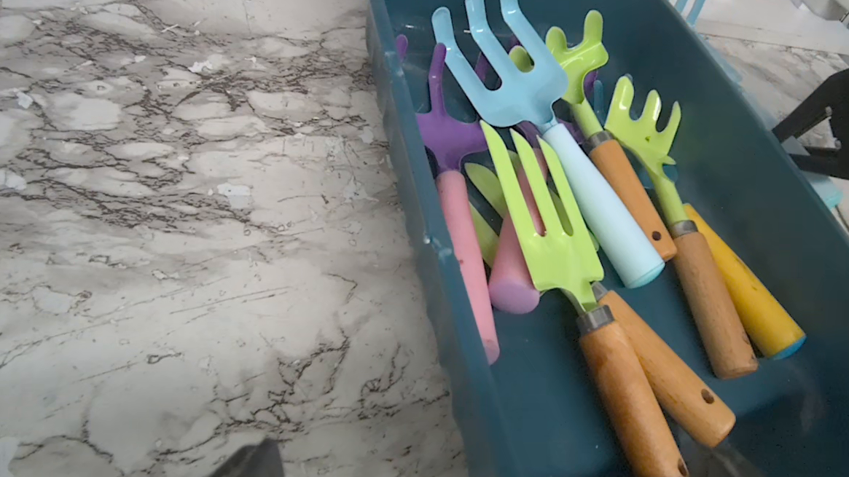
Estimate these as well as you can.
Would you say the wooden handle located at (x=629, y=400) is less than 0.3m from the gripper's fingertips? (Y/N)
Y

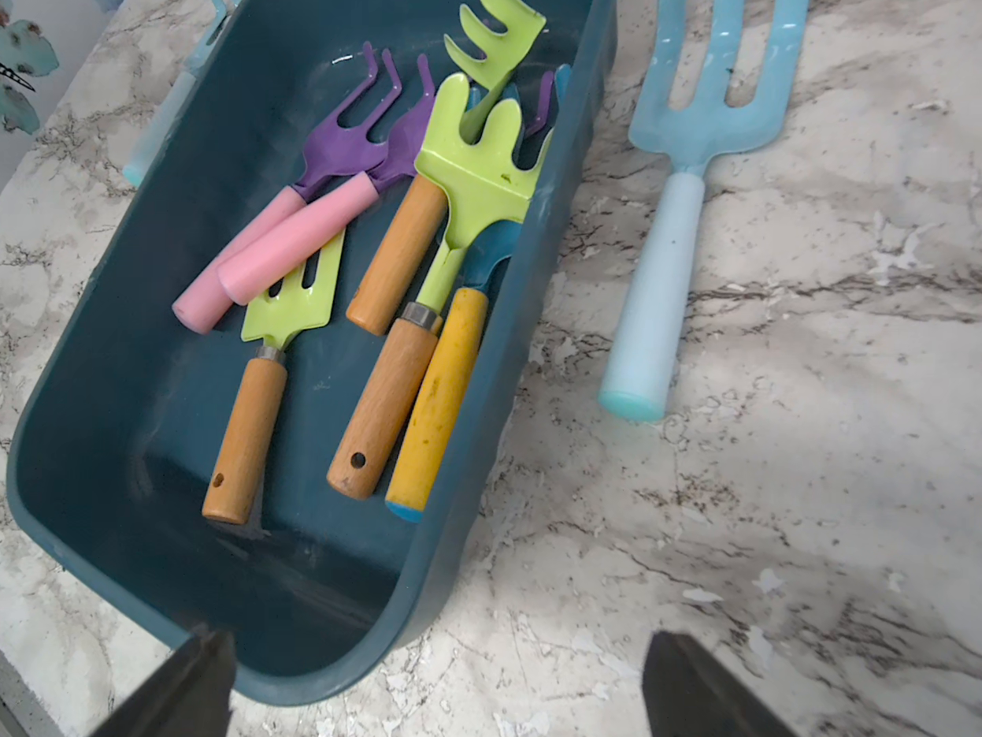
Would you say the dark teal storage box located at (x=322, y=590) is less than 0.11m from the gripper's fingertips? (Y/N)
N

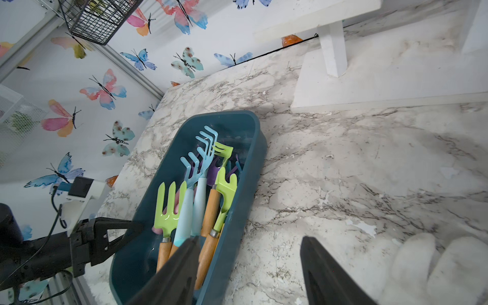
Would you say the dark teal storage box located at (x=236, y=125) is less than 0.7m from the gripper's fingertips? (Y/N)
Y

